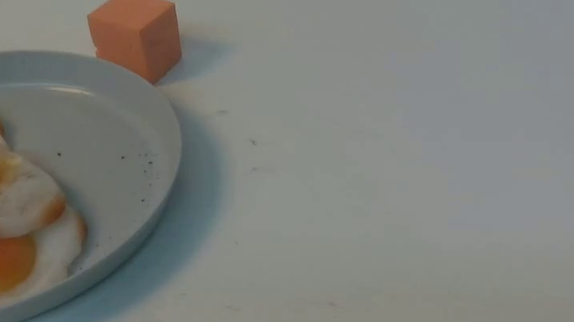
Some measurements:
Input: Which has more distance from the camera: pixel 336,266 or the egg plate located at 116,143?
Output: The egg plate located at 116,143
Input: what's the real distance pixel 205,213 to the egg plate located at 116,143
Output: 65 mm
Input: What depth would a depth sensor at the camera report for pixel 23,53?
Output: 400 mm
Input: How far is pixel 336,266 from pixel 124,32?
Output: 181 mm
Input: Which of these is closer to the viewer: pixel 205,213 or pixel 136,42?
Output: Pixel 205,213
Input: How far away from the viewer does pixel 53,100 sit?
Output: 393 mm
